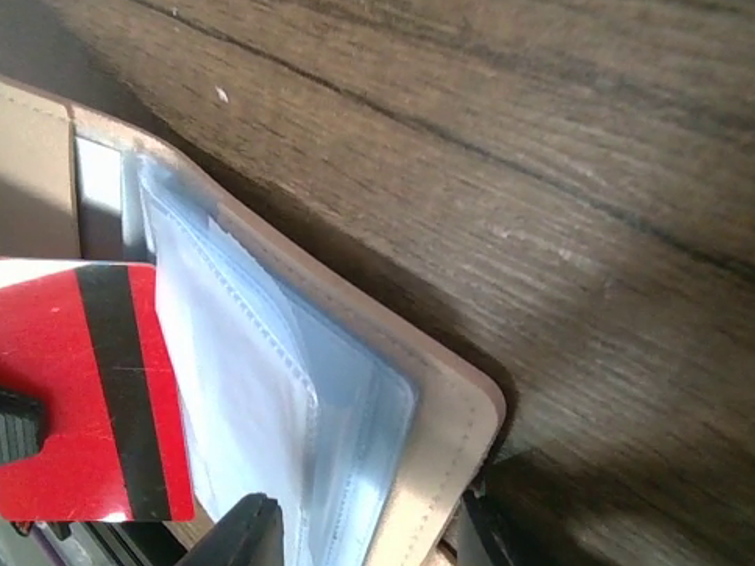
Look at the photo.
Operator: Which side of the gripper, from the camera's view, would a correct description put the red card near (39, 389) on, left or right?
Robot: Left
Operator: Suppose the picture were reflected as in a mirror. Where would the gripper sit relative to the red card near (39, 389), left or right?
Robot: Left
